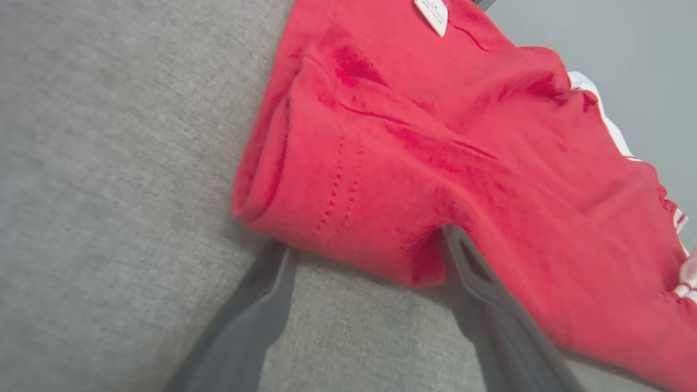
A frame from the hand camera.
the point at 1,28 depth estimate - 8.3 cm
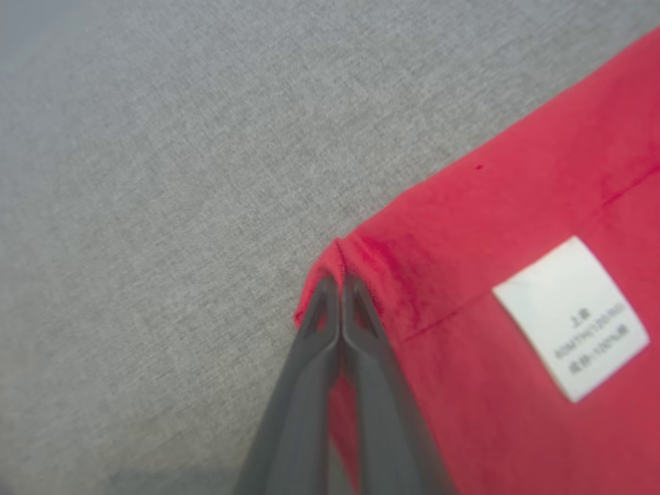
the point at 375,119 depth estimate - 11.0 cm
